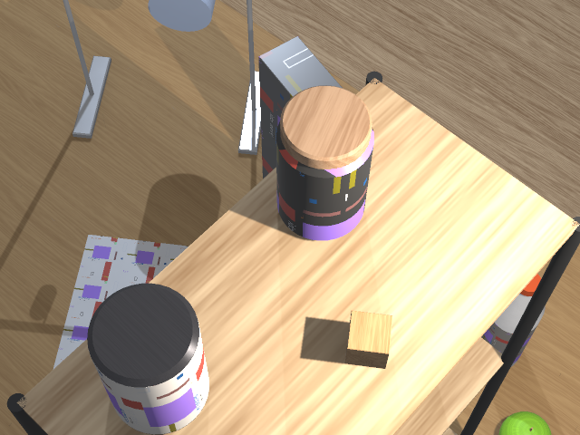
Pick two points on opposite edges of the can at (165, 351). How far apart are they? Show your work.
Actual size ≈ 7.2 cm
Endpoints: (101, 381), (200, 336)
Size in pixels = √((200 - 101)² + (381 - 336)²) = 109 px
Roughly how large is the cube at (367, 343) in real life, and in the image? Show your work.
Actual size ≈ 4.1 cm
Endpoints: (365, 365), (372, 313)
Size in pixels = √((372 - 365)² + (365 - 313)²) = 52 px
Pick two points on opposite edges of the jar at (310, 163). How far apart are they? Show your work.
Actual size ≈ 7.0 cm
Endpoints: (276, 163), (370, 163)
Size in pixels = 370 - 276 = 94 px
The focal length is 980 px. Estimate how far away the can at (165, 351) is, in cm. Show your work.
Depth = focal length · actual size / size in pixels = 980 · 7.2 / 109 = 64.7 cm
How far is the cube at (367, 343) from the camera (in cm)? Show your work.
Depth = focal length · actual size / size in pixels = 980 · 4.1 / 52 = 77.3 cm
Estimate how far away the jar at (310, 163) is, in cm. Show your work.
Depth = focal length · actual size / size in pixels = 980 · 7.0 / 94 = 73.0 cm
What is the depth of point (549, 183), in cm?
241.7
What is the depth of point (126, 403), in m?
0.67
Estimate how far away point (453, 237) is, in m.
0.81
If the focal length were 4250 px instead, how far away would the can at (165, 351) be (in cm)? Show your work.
Depth = focal length · actual size / size in pixels = 4250 · 7.2 / 109 = 280.7 cm
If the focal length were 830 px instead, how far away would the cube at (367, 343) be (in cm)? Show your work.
Depth = focal length · actual size / size in pixels = 830 · 4.1 / 52 = 65.4 cm
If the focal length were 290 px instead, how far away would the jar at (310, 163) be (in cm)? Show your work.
Depth = focal length · actual size / size in pixels = 290 · 7.0 / 94 = 21.6 cm
